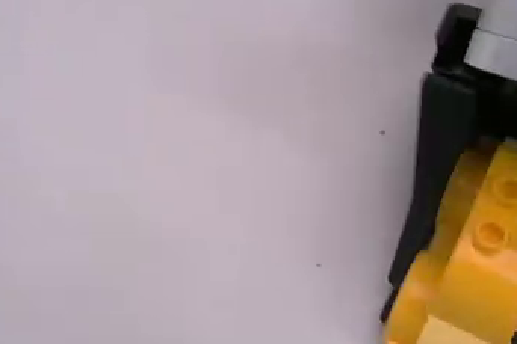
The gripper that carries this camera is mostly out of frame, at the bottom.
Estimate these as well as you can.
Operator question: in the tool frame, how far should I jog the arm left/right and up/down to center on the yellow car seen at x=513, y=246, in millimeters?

The in-plane displacement from the gripper axis to the yellow car seen at x=513, y=246 amounts to 92 mm to the right and 45 mm down.

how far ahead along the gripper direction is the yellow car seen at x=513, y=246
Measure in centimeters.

Moving straight along its axis, the tool tip reaches the level of the yellow car seen at x=513, y=246 after 8.0 cm.

